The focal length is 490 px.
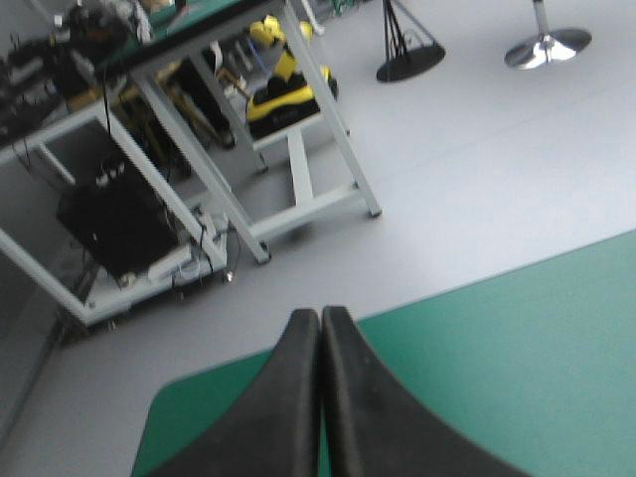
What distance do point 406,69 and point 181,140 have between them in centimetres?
175.7

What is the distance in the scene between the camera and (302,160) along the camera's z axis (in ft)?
8.187

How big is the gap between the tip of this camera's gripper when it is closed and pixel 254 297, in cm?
177.6

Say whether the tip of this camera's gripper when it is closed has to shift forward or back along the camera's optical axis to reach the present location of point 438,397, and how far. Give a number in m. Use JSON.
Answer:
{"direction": "forward", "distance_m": 0.379}

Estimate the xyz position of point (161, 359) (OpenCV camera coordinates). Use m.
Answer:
(-0.557, 0.530, 1.802)

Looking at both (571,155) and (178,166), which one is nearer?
(571,155)

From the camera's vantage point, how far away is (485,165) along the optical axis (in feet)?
6.284

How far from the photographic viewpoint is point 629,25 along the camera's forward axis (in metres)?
2.312

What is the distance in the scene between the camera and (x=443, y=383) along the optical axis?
0.509 meters

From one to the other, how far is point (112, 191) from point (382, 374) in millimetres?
2041

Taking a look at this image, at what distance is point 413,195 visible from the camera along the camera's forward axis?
1956 mm

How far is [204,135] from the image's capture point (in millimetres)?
3397

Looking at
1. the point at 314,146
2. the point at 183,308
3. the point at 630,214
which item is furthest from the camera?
the point at 314,146

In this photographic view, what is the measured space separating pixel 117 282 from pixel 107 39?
987 mm

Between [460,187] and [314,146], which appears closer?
[460,187]

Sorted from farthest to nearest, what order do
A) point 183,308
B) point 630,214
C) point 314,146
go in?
point 314,146 > point 183,308 > point 630,214

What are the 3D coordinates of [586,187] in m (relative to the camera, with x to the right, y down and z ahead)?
(0.877, -0.086, 1.598)

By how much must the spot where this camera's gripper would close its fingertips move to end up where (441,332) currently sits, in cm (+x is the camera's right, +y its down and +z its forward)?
(14.3, 10.3, 43.9)

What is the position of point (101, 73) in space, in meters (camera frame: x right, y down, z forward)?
(-0.719, -0.478, 1.678)

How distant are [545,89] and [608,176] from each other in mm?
713

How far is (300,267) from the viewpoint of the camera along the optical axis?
6.186ft

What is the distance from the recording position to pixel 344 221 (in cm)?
200.9

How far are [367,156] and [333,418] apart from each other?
231.3 centimetres

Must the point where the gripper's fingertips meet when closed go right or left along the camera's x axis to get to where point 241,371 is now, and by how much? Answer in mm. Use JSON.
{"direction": "left", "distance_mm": 96}

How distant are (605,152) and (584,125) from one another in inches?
8.14

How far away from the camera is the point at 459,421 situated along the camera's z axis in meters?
0.471

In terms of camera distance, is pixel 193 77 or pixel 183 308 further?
pixel 193 77
